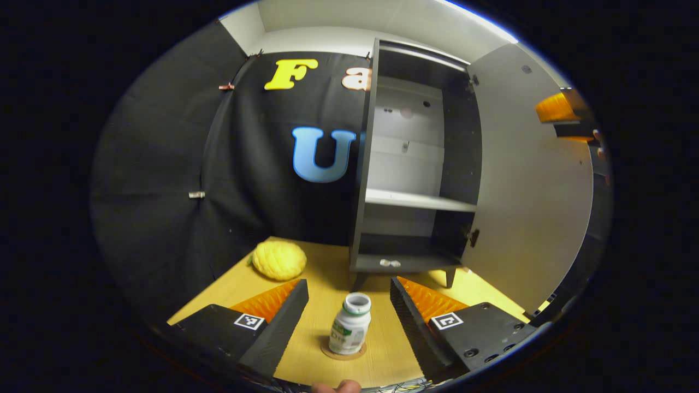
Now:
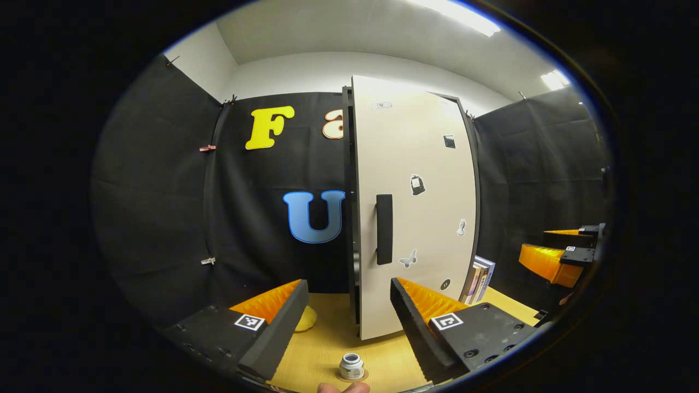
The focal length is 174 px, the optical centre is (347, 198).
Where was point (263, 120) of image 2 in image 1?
[286, 68]
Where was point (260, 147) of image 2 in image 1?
[279, 88]
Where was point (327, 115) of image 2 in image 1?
[349, 70]
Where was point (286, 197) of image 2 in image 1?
[295, 132]
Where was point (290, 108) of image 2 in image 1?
[314, 61]
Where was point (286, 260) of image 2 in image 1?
[283, 200]
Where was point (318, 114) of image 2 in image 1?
[340, 69]
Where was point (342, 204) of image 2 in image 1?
[352, 146]
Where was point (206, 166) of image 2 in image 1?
[220, 102]
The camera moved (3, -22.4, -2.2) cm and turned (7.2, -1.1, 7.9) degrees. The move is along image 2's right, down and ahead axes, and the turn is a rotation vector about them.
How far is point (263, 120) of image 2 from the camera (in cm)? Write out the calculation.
Same point in image 1: (286, 68)
Lens distortion: too large to triangulate
Depth ≈ 85.6 cm
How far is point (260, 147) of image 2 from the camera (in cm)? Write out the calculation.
Same point in image 1: (279, 88)
Lens distortion: too large to triangulate
Depth ≈ 85.1 cm
